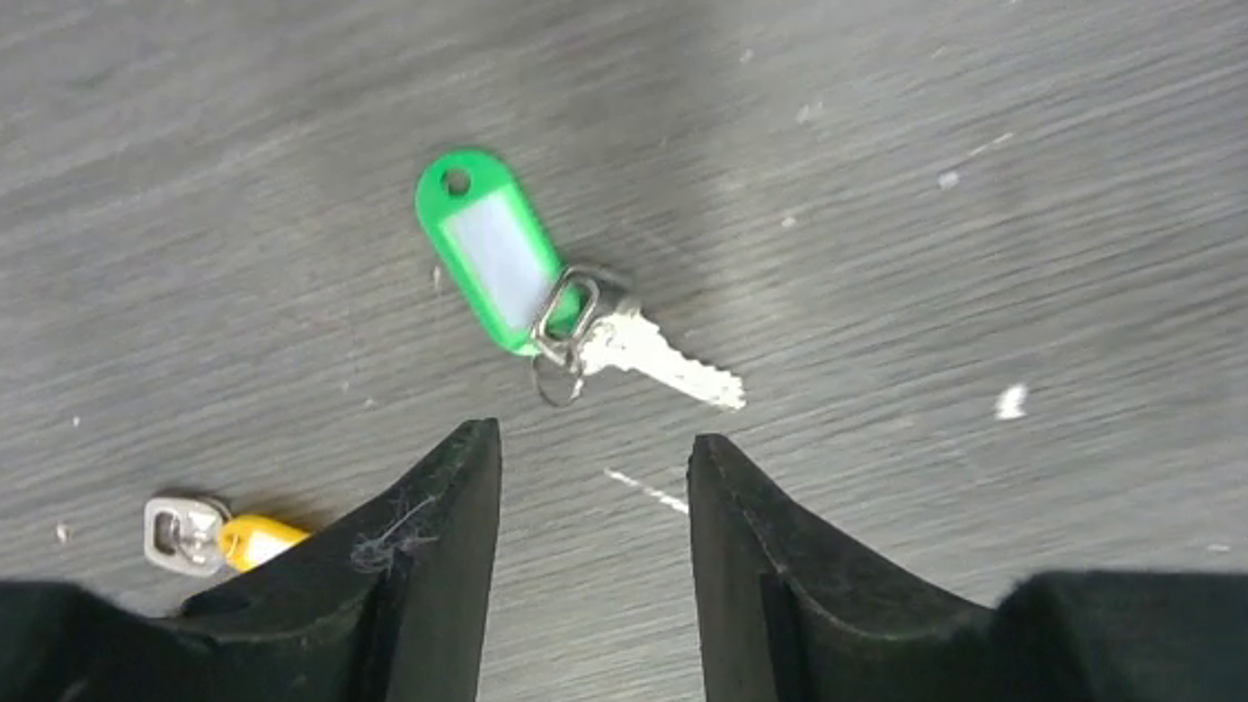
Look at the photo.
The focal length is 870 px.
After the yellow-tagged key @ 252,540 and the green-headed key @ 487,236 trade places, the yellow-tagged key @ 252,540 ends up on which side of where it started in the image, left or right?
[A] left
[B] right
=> [B]
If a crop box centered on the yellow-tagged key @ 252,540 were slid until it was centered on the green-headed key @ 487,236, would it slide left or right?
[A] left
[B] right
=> [B]
